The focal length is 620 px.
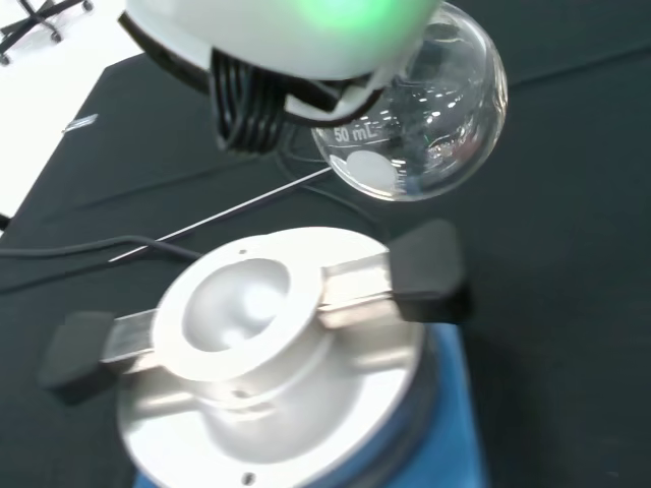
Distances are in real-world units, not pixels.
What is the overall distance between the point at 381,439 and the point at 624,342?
15.6 centimetres

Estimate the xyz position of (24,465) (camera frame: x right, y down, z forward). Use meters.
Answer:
(-0.188, 0.137, 0.389)

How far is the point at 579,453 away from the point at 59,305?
1.276ft

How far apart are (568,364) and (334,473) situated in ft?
0.502

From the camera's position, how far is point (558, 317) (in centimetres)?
34.2

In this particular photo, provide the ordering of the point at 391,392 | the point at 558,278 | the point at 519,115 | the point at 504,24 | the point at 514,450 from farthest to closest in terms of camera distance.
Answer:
the point at 504,24, the point at 519,115, the point at 558,278, the point at 514,450, the point at 391,392

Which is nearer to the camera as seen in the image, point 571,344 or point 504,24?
point 571,344

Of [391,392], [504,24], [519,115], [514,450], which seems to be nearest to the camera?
[391,392]

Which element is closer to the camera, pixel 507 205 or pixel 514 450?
pixel 514 450

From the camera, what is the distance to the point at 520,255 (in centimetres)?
38.1

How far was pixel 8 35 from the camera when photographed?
3.099 metres

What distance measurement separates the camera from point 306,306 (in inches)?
9.61

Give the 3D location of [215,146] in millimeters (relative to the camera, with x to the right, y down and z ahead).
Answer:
(-108, -94, 592)

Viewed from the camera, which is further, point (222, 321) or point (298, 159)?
point (298, 159)

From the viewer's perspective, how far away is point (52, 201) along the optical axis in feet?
2.029

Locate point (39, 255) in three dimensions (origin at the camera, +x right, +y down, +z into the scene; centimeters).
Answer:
(-25.5, 0.9, 55.3)

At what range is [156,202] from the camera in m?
0.557

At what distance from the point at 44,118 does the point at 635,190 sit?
7.571 ft

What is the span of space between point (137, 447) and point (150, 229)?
296 mm

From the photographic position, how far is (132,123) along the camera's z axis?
687 mm

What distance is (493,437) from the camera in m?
0.306

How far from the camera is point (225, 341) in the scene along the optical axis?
26.6 centimetres

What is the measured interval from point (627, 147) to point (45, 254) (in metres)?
0.472
